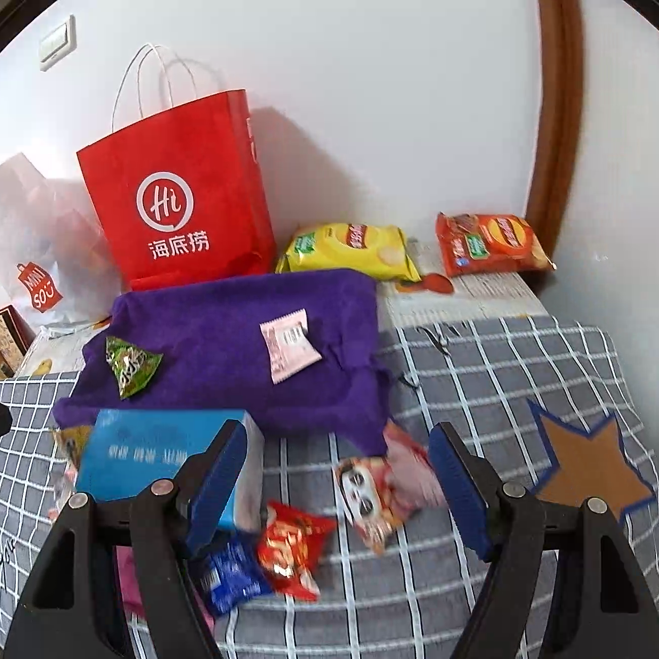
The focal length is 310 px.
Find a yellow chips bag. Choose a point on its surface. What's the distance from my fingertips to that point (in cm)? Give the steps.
Where the fingertips would meet: at (341, 431), depth ≈ 12.9 cm
Yellow chips bag: at (372, 250), depth ≈ 41.0 cm
Forward = object depth - fingertip depth = 41.0 - 12.9 = 28.1 cm
Right of the fingertips ≈ 4.5 cm
Down from the fingertips ≈ -16.5 cm
Total distance = sqrt(forward^2 + right^2 + down^2) = sqrt(28.1^2 + 4.5^2 + (-16.5)^2) = 32.9 cm
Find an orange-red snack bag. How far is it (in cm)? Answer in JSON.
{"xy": [474, 243], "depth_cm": 41.4}
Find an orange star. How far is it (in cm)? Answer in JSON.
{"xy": [589, 463], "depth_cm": 20.4}
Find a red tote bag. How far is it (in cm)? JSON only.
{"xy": [175, 188], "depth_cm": 30.6}
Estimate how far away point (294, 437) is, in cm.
26.0
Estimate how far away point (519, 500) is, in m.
0.064
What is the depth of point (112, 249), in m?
0.350
